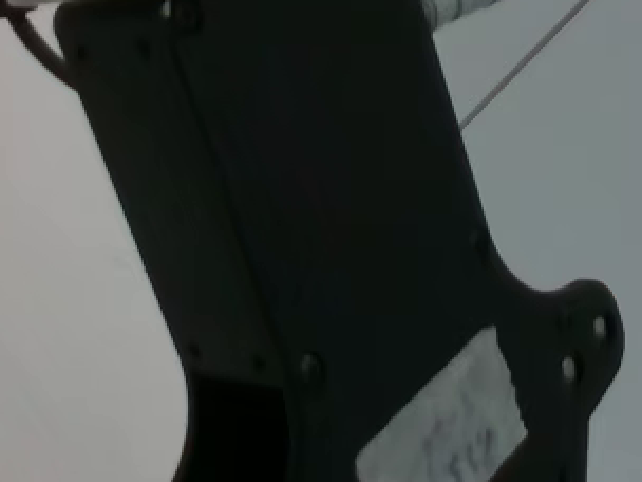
### What's the camera depth reading for the point at x=199, y=13? In centimeters, please.
13.8

### Does the point at x=36, y=216 lie beyond 30cm of the camera? Reply YES or NO.
YES

### From the camera's point of view, which is nearer: the point at x=539, y=223 or the point at x=529, y=402?
point at x=529, y=402

